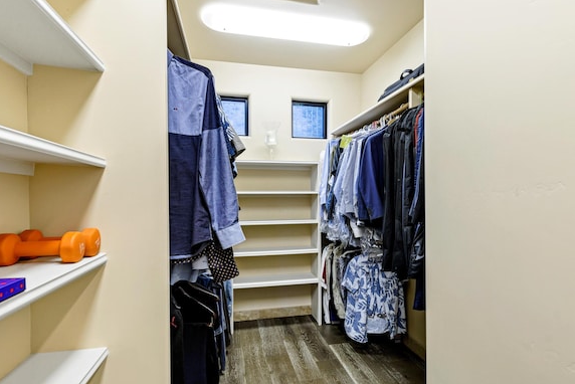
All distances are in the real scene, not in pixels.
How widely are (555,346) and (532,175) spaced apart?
1.16ft

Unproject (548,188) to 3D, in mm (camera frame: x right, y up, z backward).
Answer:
(538, 7, -553)

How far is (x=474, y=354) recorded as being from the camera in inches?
28.0

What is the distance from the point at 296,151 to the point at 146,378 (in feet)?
7.81

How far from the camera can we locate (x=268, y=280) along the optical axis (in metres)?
2.64

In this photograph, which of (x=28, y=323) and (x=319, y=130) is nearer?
(x=28, y=323)

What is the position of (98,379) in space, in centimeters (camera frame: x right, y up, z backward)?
(-69, -68, -96)

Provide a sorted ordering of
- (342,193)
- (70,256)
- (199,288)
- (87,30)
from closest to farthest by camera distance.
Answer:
(70,256), (87,30), (199,288), (342,193)

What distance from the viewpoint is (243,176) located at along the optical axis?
286 cm

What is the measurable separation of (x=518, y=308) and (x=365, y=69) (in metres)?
2.91

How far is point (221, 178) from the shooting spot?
1.18 m

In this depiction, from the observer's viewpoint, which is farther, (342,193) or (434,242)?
(342,193)

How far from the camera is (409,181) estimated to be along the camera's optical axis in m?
1.47

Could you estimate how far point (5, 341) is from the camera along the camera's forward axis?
81cm

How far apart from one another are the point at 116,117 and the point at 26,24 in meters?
0.33

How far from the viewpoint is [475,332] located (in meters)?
0.71

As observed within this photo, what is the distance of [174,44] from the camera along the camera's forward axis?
4.81 feet

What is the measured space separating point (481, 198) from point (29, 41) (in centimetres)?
138

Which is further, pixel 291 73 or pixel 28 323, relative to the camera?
pixel 291 73

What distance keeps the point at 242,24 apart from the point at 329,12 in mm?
695

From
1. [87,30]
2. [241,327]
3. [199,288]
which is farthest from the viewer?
[241,327]

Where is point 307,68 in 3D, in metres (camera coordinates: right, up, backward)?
(0.21, 1.34, -2.96)

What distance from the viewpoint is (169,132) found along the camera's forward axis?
115 centimetres
